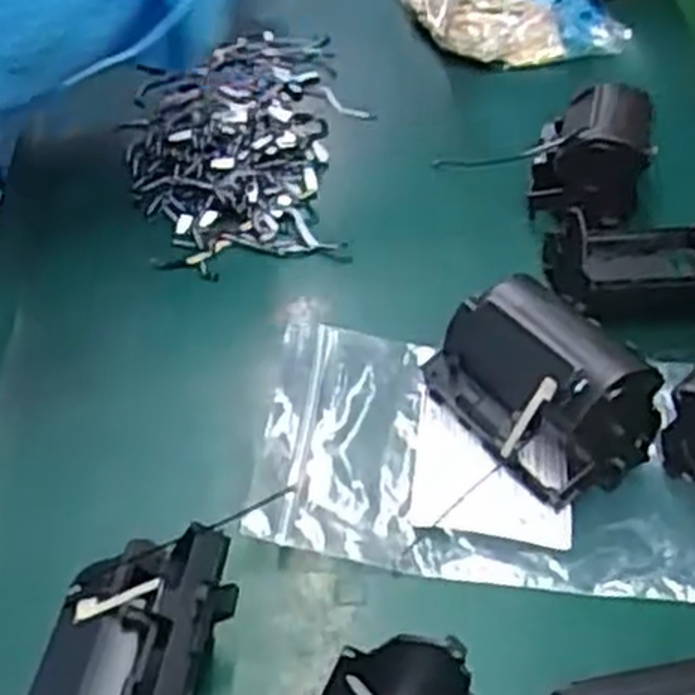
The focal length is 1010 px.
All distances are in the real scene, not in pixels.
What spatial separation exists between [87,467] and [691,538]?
196 mm

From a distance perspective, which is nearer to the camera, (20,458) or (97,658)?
(97,658)

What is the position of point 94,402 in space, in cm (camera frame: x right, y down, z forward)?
(-8.8, 1.9, 35.9)

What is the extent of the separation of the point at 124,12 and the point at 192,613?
0.255m

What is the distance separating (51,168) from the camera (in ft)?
1.507

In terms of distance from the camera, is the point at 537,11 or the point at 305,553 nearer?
the point at 305,553

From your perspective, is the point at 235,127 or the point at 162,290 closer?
the point at 162,290

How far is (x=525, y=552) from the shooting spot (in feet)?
1.017

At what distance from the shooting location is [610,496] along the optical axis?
1.077 feet

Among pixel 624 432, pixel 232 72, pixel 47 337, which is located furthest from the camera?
pixel 232 72

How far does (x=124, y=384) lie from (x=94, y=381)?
1.1cm

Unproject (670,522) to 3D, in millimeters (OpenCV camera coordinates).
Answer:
(102, 55, 320)

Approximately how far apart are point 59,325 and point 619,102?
0.848ft

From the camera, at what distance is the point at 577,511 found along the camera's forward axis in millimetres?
323

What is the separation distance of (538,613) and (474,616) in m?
0.019

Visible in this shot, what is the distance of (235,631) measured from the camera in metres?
0.291

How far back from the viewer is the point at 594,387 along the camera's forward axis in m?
0.308

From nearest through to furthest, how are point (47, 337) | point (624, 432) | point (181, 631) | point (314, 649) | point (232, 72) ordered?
point (181, 631), point (314, 649), point (624, 432), point (47, 337), point (232, 72)

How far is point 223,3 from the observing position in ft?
1.341

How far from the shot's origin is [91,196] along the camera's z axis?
445 mm

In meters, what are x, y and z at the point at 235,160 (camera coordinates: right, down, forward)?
(-0.050, -0.083, 0.448)

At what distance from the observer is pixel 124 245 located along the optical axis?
418mm

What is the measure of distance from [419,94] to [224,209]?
14.8 cm
